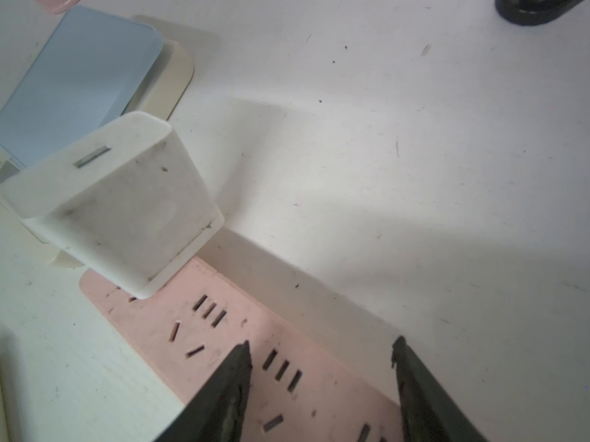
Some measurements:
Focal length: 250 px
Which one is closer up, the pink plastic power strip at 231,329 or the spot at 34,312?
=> pink plastic power strip at 231,329
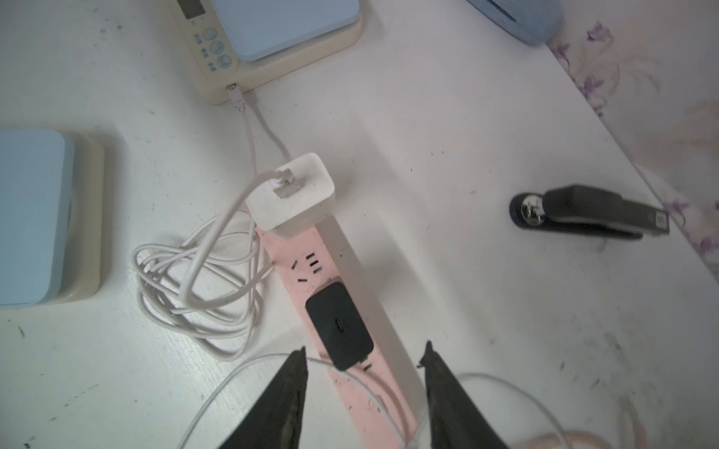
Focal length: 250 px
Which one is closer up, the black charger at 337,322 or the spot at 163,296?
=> black charger at 337,322
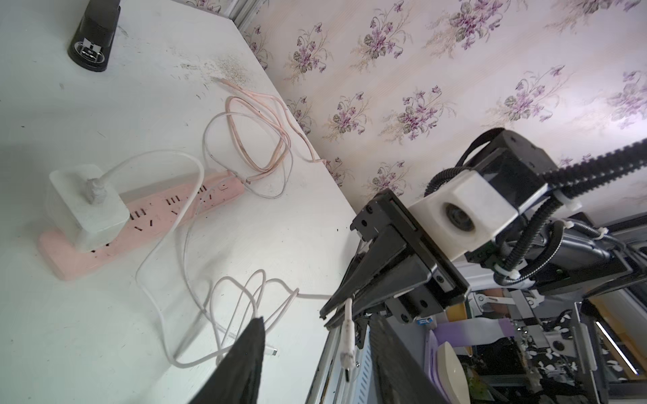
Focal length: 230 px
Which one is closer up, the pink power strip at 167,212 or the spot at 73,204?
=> spot at 73,204
